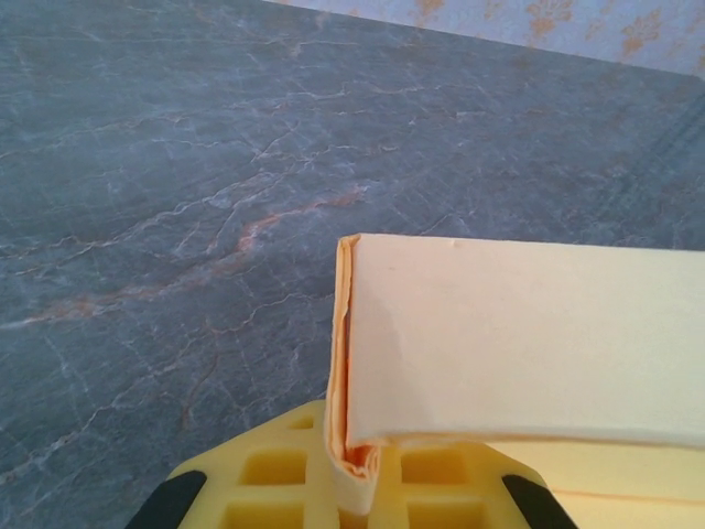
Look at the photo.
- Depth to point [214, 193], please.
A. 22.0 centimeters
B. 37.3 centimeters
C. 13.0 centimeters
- A. 22.0 centimeters
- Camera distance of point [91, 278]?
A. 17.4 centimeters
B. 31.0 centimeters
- A. 17.4 centimeters
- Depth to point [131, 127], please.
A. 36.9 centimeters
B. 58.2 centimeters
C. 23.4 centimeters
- C. 23.4 centimeters
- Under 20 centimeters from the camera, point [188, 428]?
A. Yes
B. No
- A. Yes
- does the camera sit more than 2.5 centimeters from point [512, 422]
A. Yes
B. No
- A. Yes
